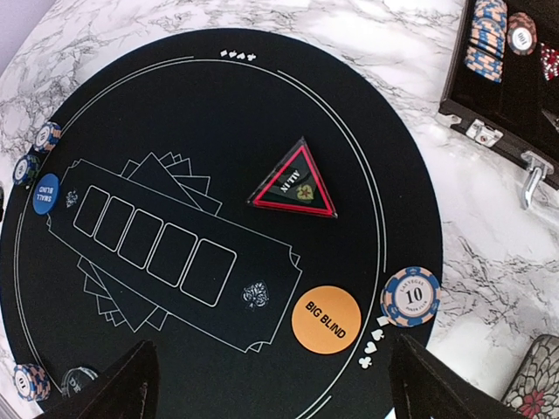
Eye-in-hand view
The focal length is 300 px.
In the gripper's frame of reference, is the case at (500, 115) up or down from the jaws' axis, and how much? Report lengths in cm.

7.3 cm up.

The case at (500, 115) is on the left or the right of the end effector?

Right.

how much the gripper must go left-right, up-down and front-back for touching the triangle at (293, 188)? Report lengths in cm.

1.6 cm right; 0.1 cm up; 14.9 cm forward.

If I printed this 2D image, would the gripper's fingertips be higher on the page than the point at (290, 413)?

Yes.

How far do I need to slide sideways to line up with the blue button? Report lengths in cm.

25.7 cm left.

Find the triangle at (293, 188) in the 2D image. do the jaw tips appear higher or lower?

Lower.

